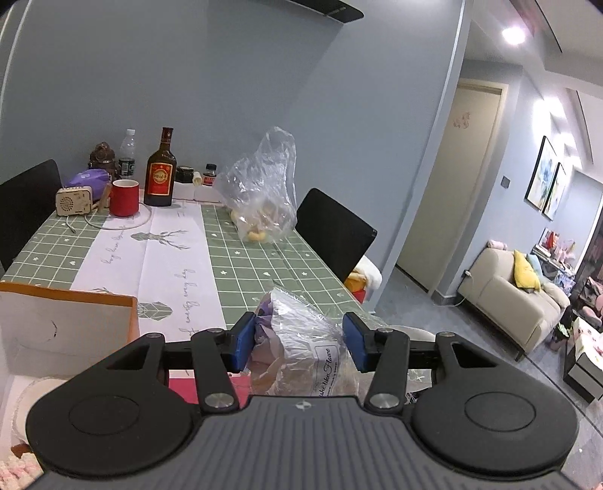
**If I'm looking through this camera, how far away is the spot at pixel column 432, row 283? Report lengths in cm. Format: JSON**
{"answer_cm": 287}

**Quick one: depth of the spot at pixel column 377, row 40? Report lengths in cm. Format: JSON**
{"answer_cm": 99}

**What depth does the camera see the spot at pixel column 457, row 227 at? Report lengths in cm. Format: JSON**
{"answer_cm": 257}

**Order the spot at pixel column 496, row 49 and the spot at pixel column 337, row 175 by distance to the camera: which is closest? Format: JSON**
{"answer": "spot at pixel column 337, row 175"}

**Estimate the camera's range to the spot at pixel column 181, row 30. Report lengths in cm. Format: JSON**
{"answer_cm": 69}

